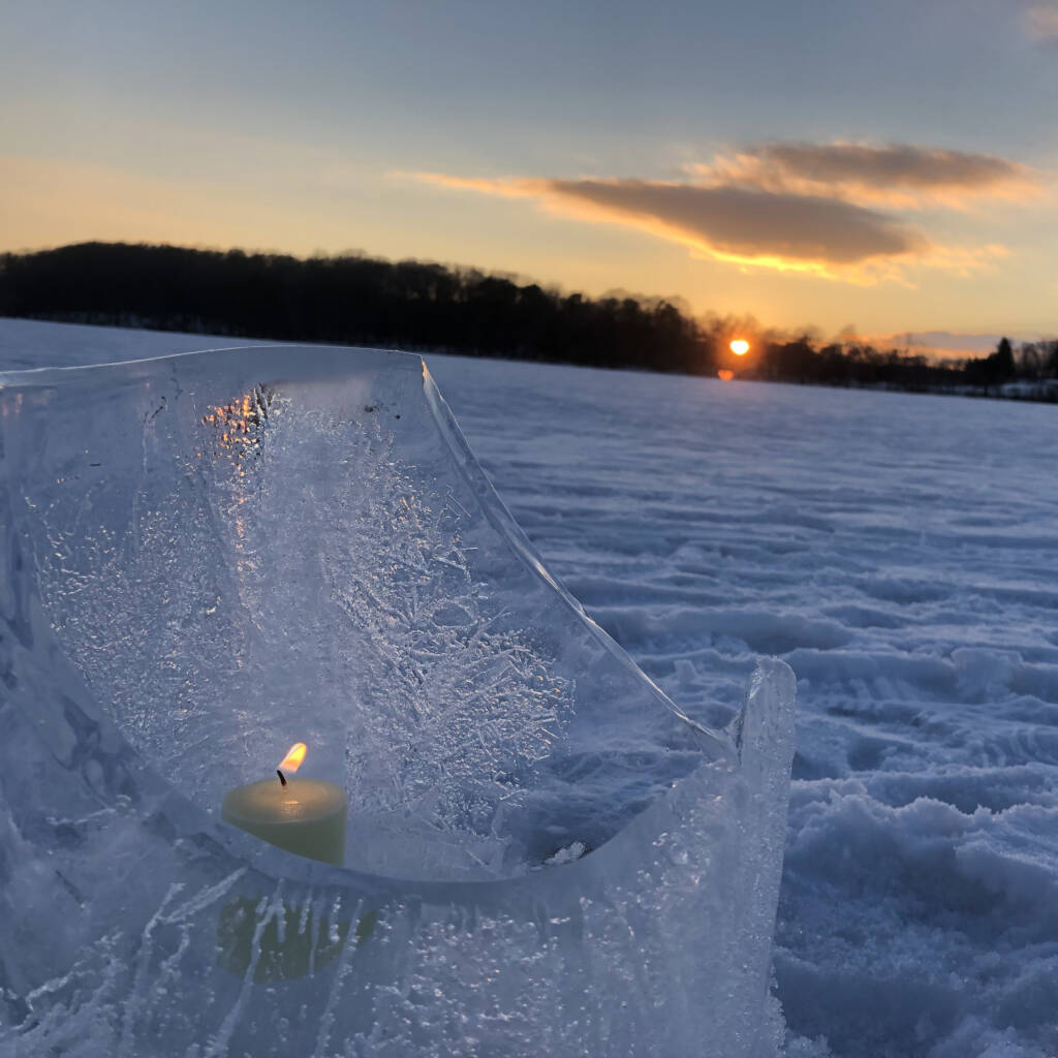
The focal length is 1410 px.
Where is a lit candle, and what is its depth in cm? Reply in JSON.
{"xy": [292, 811], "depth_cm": 59.3}
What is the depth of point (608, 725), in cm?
73.3
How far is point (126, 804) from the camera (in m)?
0.489
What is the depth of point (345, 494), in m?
0.754
